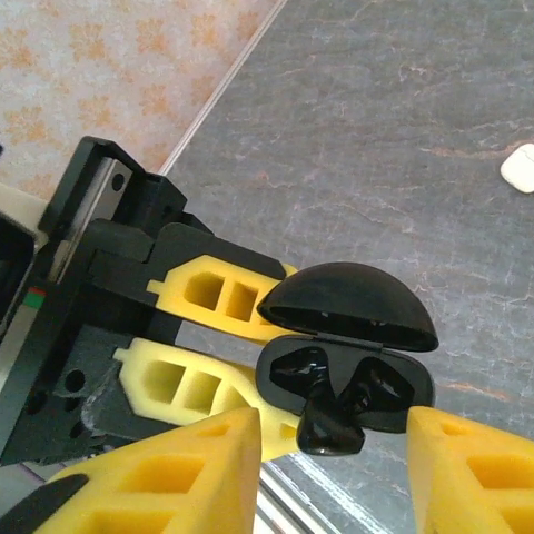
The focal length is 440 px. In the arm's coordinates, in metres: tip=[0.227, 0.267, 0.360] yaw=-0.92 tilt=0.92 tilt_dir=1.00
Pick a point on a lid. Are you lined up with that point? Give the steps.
Lid: at (356, 300)
Spot straight below the gripper: (354, 428)
Error right in the image ~ 0.004 m
Error up in the image ~ 0.028 m
Image right, in the arm's axes = (cos(yaw), sin(yaw)) = (cos(-0.92), sin(-0.92)) = (0.606, -0.796)
Image up, in the arm's axes = (-sin(yaw), cos(yaw)) = (0.796, 0.606)
Move = error right * image right + error up * image up = 0.004 * (0.606, -0.796) + 0.028 * (0.796, 0.606) = (0.025, 0.014) m
Target = tip + move = (0.227, 0.267) + (0.025, 0.014) = (0.252, 0.281) m
Length of the move = sqrt(0.025**2 + 0.014**2) = 0.029 m
Lined up (within 0.02 m)? 0.029 >= 0.02, so no
